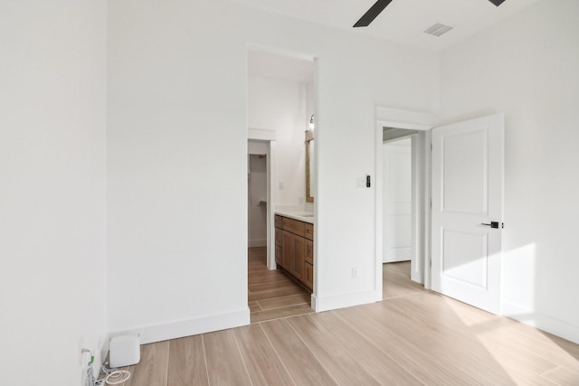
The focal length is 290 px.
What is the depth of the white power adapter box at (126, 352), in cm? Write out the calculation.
Edge pixels: (124, 334), (124, 366)
Real size ≈ 23.0 cm
Apparent size = 366 - 334 = 32 px
Depth = focal length × real size / apparent size = 290 × 23.0 / 32 = 208.4 cm
